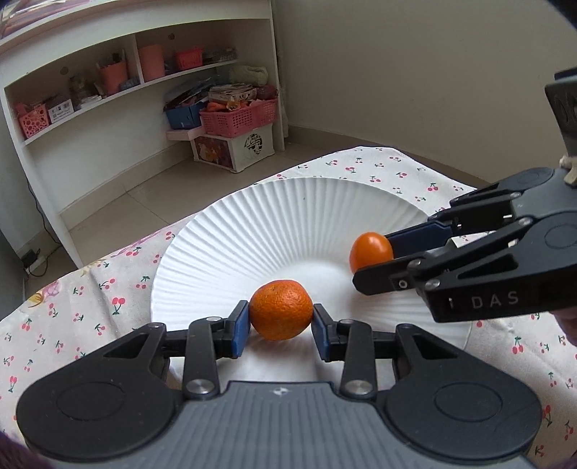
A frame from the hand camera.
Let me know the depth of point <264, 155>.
I'd say 1139 millimeters.
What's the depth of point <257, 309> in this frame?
Roughly 142 millimeters from the viewpoint.
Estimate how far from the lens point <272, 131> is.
About 1121 millimeters from the camera.
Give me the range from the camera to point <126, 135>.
Approximately 961 millimeters.
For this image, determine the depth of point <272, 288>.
It's about 147 millimeters away.
